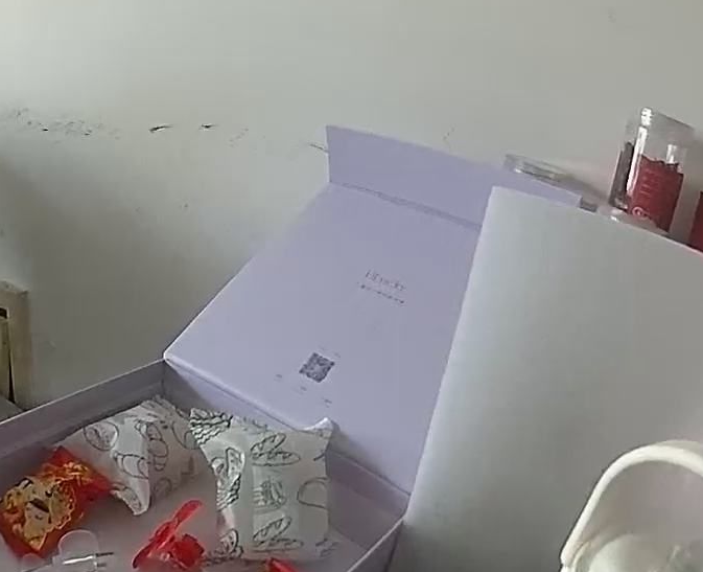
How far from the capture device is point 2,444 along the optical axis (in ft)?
1.139

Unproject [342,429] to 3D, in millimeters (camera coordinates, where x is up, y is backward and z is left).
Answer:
(-89, -397, 5)

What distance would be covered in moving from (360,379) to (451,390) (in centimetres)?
10.7

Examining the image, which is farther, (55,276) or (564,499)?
(55,276)

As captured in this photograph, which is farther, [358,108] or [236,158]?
[236,158]

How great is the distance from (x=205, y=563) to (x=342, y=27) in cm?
51.6

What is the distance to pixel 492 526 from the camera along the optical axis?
0.337 meters

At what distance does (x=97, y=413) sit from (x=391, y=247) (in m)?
0.253

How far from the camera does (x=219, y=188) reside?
71.9 centimetres

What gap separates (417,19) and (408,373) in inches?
14.25

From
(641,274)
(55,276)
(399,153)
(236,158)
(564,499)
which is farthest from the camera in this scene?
(55,276)

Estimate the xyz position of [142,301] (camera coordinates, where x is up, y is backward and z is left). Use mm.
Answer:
(-15, -803, 268)

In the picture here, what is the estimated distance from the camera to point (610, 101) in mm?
537

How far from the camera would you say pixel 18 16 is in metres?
0.769

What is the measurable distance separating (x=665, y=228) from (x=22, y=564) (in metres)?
0.534

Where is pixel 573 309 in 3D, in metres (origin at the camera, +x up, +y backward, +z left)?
(-0.007, -0.303, -0.109)

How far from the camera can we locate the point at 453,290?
1.528 feet

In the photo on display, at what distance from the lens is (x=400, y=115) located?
0.620 m

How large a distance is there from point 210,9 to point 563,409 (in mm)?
573

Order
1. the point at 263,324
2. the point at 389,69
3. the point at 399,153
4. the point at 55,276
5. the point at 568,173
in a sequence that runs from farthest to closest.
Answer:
the point at 55,276
the point at 389,69
the point at 568,173
the point at 399,153
the point at 263,324

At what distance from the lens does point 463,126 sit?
1.964 ft

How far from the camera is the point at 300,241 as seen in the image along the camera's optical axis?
52.3 centimetres

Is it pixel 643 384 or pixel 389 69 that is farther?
pixel 389 69
